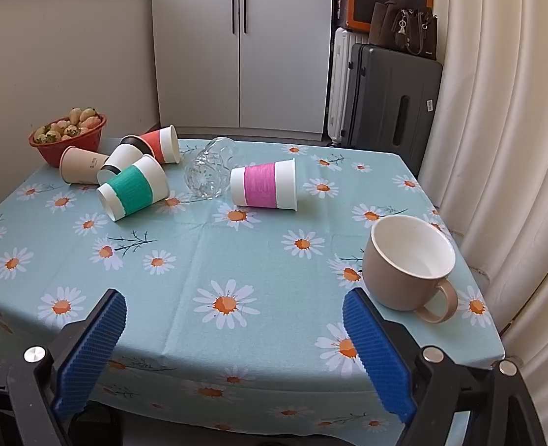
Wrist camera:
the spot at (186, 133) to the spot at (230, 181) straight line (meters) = 1.51
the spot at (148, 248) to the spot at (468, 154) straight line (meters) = 1.12
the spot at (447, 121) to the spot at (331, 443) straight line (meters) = 1.19
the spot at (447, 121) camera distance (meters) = 1.06
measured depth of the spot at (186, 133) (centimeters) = 179
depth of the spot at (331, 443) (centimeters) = 51
